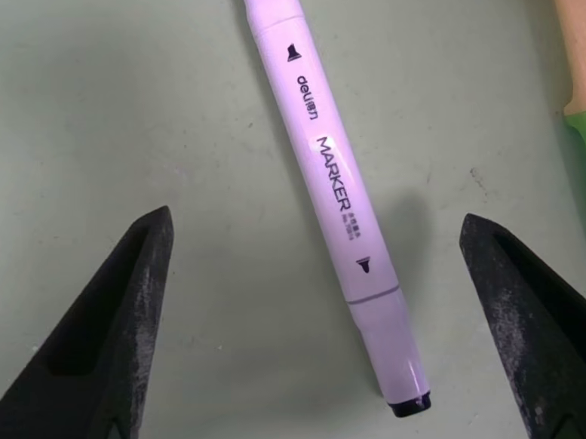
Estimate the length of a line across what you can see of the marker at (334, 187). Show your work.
Physical span ≈ 1.5 cm
Edges: (310, 197), (362, 178)
Apparent span = sqrt((362 - 310)^2 + (197 - 178)^2) = 55 px
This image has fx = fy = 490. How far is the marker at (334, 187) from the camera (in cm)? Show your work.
Depth = focal length * physical span / apparent span = 490 * 1.5 / 55 = 13.4 cm
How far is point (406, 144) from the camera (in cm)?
14.7
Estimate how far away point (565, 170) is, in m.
0.145
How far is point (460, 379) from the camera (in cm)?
15.1
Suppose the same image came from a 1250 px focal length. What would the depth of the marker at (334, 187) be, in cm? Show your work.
Depth = focal length * physical span / apparent span = 1250 * 1.5 / 55 = 34.1 cm
